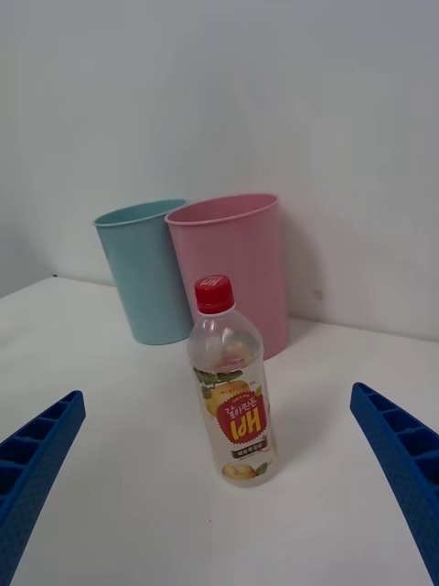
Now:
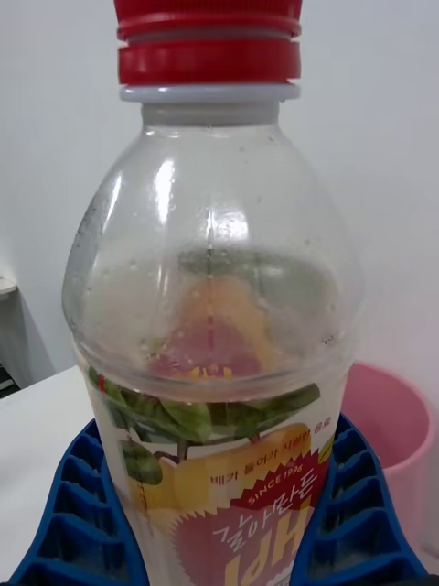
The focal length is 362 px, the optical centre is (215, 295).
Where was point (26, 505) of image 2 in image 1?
[18, 354]
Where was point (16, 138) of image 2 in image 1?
out of view
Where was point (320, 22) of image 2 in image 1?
out of view
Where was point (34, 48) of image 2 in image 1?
out of view
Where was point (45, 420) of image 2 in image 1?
[16, 315]
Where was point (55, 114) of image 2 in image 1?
out of view
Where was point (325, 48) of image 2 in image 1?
out of view
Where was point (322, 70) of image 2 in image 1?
out of view
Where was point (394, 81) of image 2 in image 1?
out of view
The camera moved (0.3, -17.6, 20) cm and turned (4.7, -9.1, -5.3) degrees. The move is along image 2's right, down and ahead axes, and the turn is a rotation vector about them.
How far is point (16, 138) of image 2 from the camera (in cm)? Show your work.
Same point in image 1: out of view, so can't triangulate
Depth ≈ 87.1 cm
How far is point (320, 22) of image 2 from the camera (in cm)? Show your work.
Same point in image 1: out of view, so can't triangulate
Depth ≈ 30.7 cm
